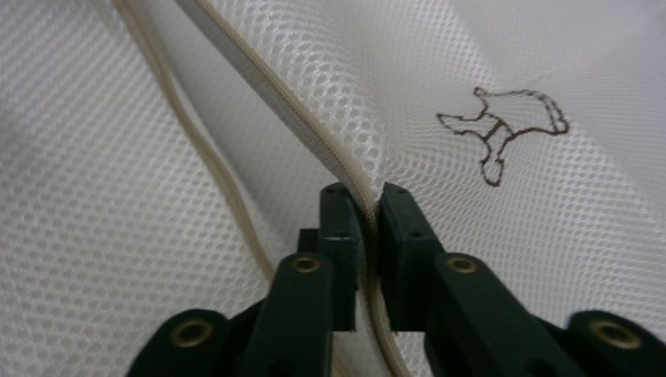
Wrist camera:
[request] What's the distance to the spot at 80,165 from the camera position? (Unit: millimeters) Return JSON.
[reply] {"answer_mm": 125}
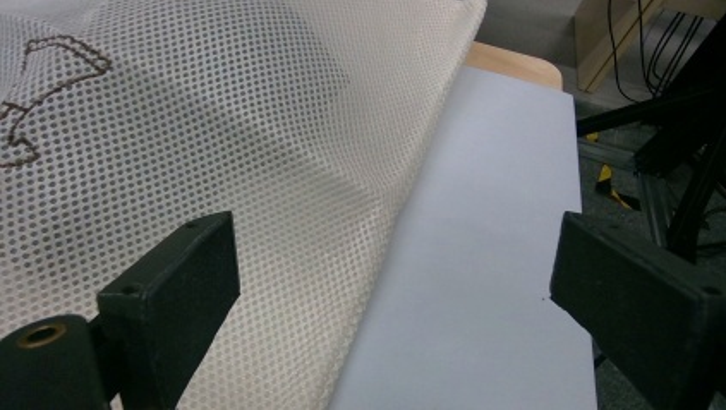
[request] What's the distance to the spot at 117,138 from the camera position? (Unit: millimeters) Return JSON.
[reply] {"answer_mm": 185}
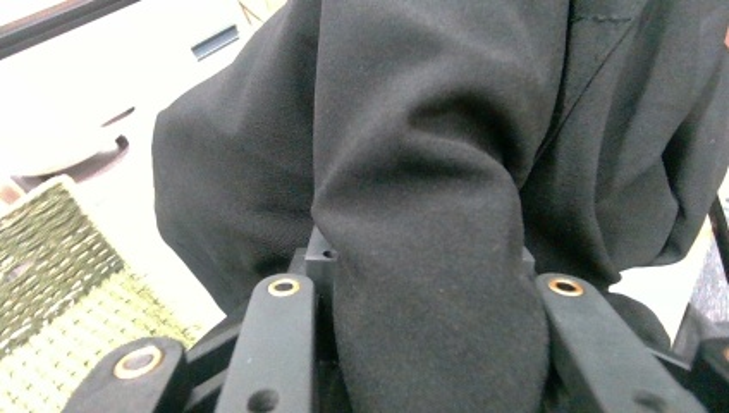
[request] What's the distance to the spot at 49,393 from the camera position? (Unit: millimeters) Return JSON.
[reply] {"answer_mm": 324}
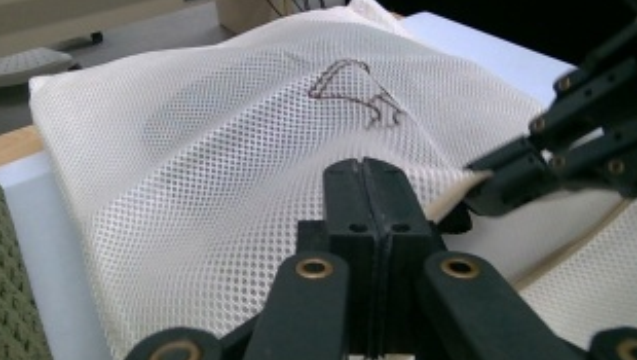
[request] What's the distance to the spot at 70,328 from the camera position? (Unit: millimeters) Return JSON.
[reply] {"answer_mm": 257}
